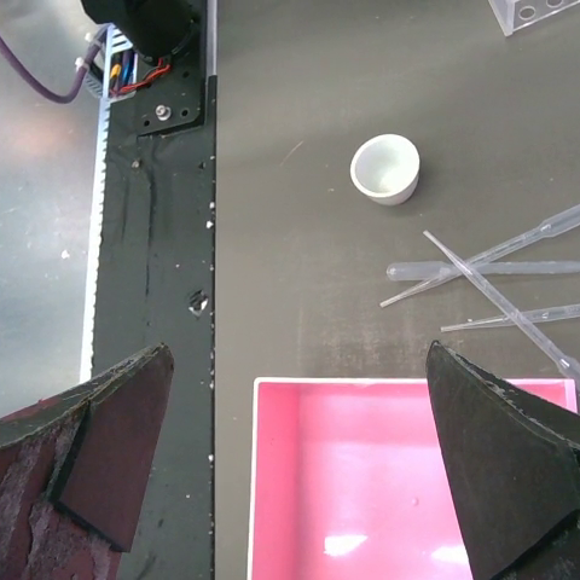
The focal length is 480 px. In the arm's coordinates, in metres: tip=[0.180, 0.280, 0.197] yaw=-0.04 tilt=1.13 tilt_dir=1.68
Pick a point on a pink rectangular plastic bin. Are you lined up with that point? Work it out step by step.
Pink rectangular plastic bin: pixel (352, 502)
Spot straight below the gripper: (382, 384)
Error right in the picture ~ -0.023 m
Error up in the picture ~ -0.076 m
Picture right, in the arm's axes = (cos(yaw), sin(yaw)) = (cos(-0.04), sin(-0.04)) = (0.999, -0.040)
Picture up, in the arm's axes = (-sin(yaw), cos(yaw)) = (0.040, 0.999)
Move = error right * picture right + error up * picture up = -0.023 * (0.999, -0.040) + (-0.076) * (0.040, 0.999) = (-0.026, -0.075) m
New position = tip + move = (0.180, 0.280) + (-0.026, -0.075) = (0.154, 0.205) m
Distance to move = sqrt((-0.026)**2 + (-0.075)**2) = 0.079 m
Lined up (within 0.02 m)? 0.079 >= 0.02, so no
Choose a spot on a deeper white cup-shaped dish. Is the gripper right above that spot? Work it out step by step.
Deeper white cup-shaped dish: pixel (387, 163)
Spot straight below the gripper: (382, 384)
Error right in the picture ~ 0.010 m
Error up in the picture ~ 0.153 m
Picture right, in the arm's axes = (cos(yaw), sin(yaw)) = (cos(-0.04), sin(-0.04)) = (0.999, -0.040)
Picture up, in the arm's axes = (-sin(yaw), cos(yaw)) = (0.040, 0.999)
Move = error right * picture right + error up * picture up = 0.010 * (0.999, -0.040) + 0.153 * (0.040, 0.999) = (0.016, 0.152) m
New position = tip + move = (0.180, 0.280) + (0.016, 0.152) = (0.196, 0.432) m
Distance to move = sqrt(0.016**2 + 0.152**2) = 0.153 m
Lined up (within 0.02 m)? 0.153 >= 0.02, so no
